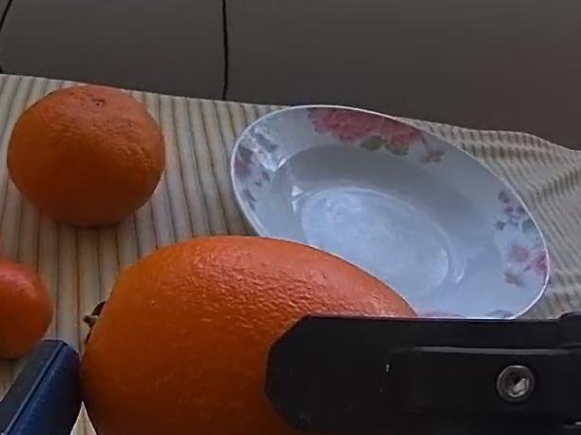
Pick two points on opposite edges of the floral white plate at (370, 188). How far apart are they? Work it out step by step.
Actual size ≈ 17.4 cm
Edges: (242, 133), (546, 283)
Size in pixels = √((546 − 242)² + (283 − 133)²) = 339 px
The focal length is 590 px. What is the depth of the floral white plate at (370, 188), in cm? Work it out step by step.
Depth = focal length × actual size / size in pixels = 590 × 17.4 / 339 = 30.3 cm
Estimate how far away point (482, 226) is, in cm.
31.7
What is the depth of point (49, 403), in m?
0.094
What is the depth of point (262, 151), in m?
0.304
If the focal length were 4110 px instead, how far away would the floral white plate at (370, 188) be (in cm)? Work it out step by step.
Depth = focal length × actual size / size in pixels = 4110 × 17.4 / 339 = 211.0 cm
